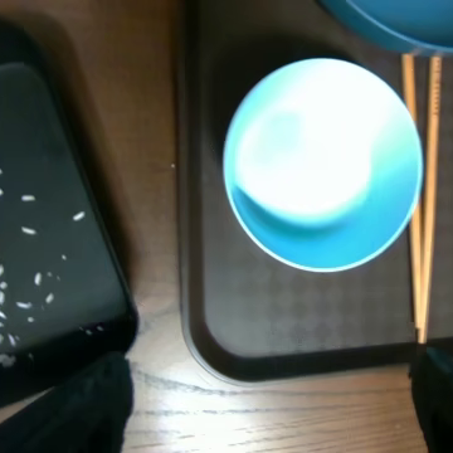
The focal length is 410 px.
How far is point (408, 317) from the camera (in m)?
0.30
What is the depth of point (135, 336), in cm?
22.7
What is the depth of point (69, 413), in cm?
6.8
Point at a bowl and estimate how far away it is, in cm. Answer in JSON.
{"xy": [322, 149], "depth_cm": 27.6}
